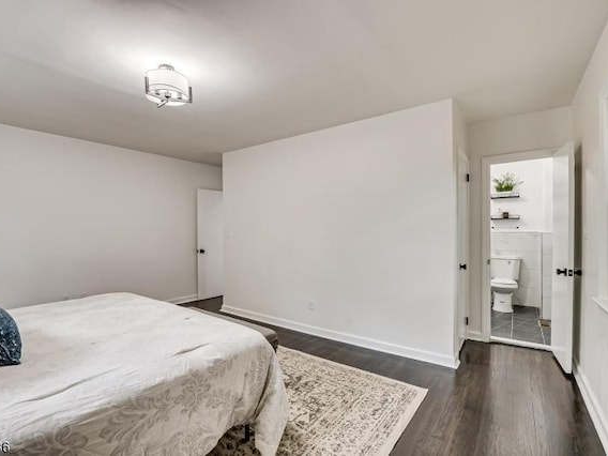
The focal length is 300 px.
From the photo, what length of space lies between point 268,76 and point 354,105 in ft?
3.24

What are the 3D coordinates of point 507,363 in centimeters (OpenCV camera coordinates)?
(196, 130, 296)

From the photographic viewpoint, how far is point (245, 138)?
403 cm

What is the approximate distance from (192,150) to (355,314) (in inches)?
133

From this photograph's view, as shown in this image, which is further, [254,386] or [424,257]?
[424,257]

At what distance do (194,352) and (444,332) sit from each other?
2.37 metres

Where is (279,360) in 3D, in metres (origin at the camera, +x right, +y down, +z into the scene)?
(-0.24, 1.31, 2.97)

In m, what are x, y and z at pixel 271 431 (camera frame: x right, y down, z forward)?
(-0.18, 1.12, 1.65)

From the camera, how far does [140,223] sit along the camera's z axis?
15.2ft

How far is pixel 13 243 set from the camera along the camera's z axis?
3403 mm

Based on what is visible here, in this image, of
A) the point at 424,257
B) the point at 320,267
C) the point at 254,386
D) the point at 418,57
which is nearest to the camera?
the point at 254,386

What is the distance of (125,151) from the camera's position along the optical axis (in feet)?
14.6

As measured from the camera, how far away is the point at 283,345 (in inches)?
134

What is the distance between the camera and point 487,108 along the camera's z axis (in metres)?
3.13

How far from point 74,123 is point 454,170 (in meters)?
4.10

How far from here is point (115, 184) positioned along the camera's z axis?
14.2 ft

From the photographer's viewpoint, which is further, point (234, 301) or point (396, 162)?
point (234, 301)

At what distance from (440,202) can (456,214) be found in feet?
0.60

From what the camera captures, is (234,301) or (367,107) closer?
(367,107)

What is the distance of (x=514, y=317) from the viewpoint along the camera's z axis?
4.40 metres

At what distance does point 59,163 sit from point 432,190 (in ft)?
14.8

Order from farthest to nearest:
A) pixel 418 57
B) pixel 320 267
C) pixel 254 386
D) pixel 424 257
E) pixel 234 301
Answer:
pixel 234 301
pixel 320 267
pixel 424 257
pixel 418 57
pixel 254 386

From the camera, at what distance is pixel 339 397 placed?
2317 mm
